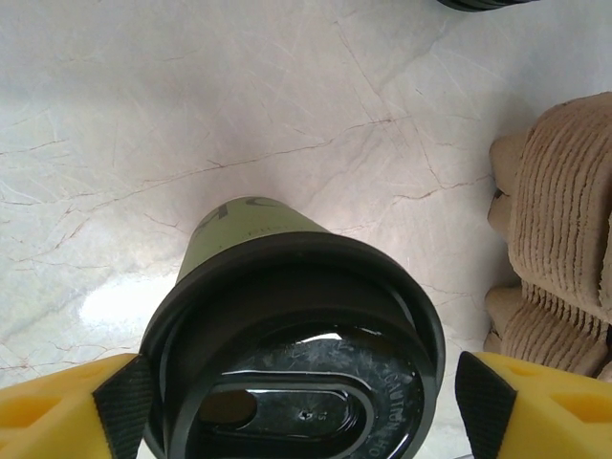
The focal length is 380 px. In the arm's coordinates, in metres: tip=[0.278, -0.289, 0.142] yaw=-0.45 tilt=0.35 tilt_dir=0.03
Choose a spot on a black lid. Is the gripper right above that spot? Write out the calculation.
Black lid: at (287, 316)
Spot straight below the gripper: (303, 372)
Error right in the image ~ -0.004 m
Error up in the image ~ 0.018 m
Image right, in the arm's axes = (cos(yaw), sin(yaw)) = (cos(-0.45), sin(-0.45)) = (0.900, -0.435)
Image up, in the arm's axes = (-sin(yaw), cos(yaw)) = (0.435, 0.900)
Move = error right * image right + error up * image up = -0.004 * (0.900, -0.435) + 0.018 * (0.435, 0.900) = (0.004, 0.018) m
New position = tip + move = (0.278, -0.289) + (0.004, 0.018) = (0.282, -0.271) m
Distance to move = sqrt(0.004**2 + 0.018**2) = 0.018 m
Lined up (within 0.02 m)? 0.018 < 0.02, so yes
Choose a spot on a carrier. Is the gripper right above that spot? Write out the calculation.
Carrier: at (564, 229)
Spot straight below the gripper: (303, 372)
Error right in the image ~ 0.141 m
Error up in the image ~ 0.010 m
Image right, in the arm's axes = (cos(yaw), sin(yaw)) = (cos(-0.45), sin(-0.45)) = (0.900, -0.435)
Image up, in the arm's axes = (-sin(yaw), cos(yaw)) = (0.435, 0.900)
Move = error right * image right + error up * image up = 0.141 * (0.900, -0.435) + 0.010 * (0.435, 0.900) = (0.131, -0.052) m
New position = tip + move = (0.278, -0.289) + (0.131, -0.052) = (0.409, -0.341) m
Distance to move = sqrt(0.131**2 + (-0.052)**2) = 0.141 m
Lined up (within 0.02 m)? 0.141 >= 0.02, so no
